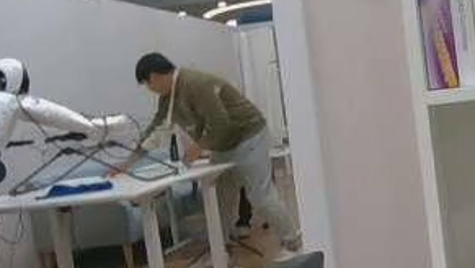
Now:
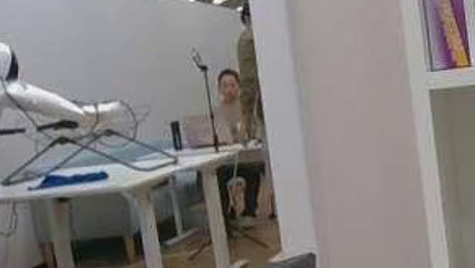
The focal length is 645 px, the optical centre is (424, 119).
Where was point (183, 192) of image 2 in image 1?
[179, 202]
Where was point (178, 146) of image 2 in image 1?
[175, 157]
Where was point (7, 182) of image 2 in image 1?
[14, 192]
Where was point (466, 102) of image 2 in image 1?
[455, 114]
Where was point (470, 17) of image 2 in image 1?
[459, 48]
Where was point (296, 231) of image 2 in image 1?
[313, 223]
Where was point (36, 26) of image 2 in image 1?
[37, 42]
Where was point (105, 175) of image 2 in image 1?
[109, 185]
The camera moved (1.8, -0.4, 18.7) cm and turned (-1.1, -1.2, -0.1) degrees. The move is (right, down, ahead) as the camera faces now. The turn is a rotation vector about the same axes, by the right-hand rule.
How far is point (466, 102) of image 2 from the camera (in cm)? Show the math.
In image 1: (455, 114)
Lens distortion: small
With the camera's turn undone = (455, 114) rotated by (1.1, 1.2, 0.1) degrees = (469, 102)
Parallax in x = 469 - 466 = 3 px, too small to triangulate
Depth by eye: about 88.8 cm
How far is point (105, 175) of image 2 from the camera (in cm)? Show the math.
In image 1: (109, 185)
Lens distortion: small
With the camera's turn undone = (109, 185) rotated by (1.1, 1.2, 0.1) degrees = (126, 171)
Parallax in x = 126 - 105 = 21 px
Pixels from centre = 126 - 424 = -298 px
Depth = (focal length * move right - pixels from centre * move ahead) / parallax = (645 * 1.8 - (-298) * 18.7) / 21 = (1161 - (-5572.6)) / 21 = 6733.6 / 21 = 320.6 cm
